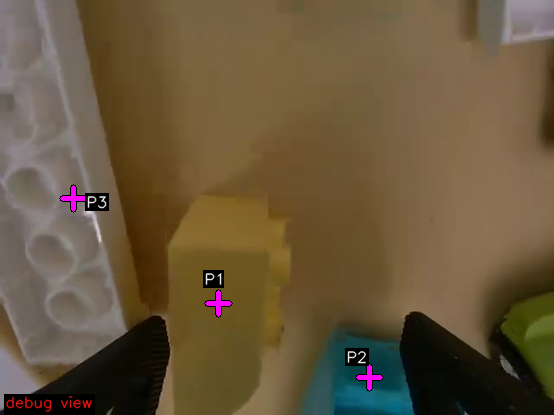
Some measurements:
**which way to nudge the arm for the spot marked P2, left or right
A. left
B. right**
B. right

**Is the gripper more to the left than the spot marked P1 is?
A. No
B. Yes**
A. No

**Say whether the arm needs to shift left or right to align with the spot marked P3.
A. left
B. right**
A. left

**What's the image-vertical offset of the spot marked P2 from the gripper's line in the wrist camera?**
down by 1.5 cm

